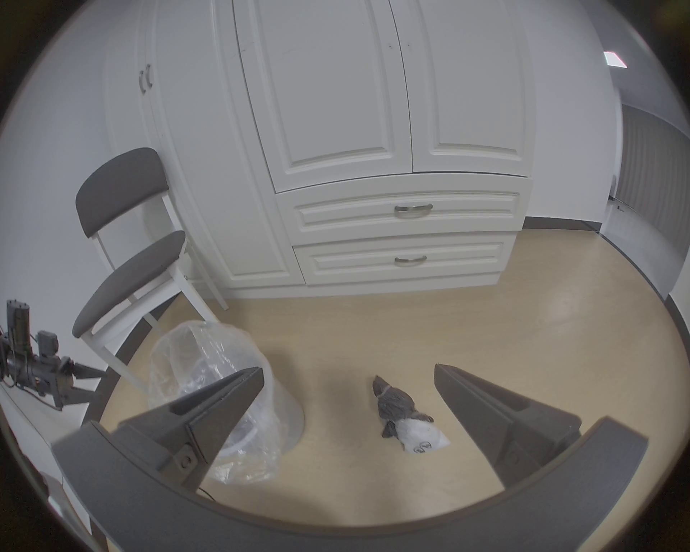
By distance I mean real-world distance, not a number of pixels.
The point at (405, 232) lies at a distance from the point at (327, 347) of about 0.443 meters.
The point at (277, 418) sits 0.223 meters from the camera.
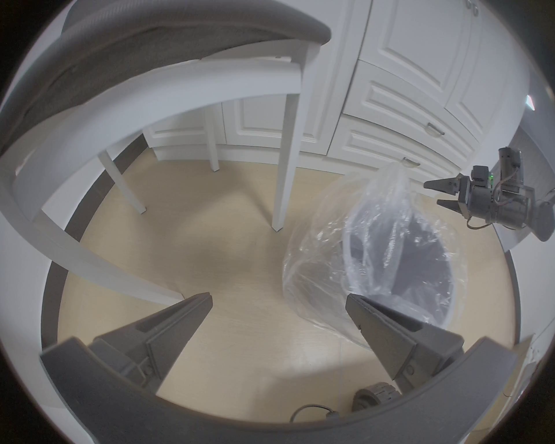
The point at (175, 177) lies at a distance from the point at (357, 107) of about 0.726 meters.
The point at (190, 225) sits 0.424 meters from the camera.
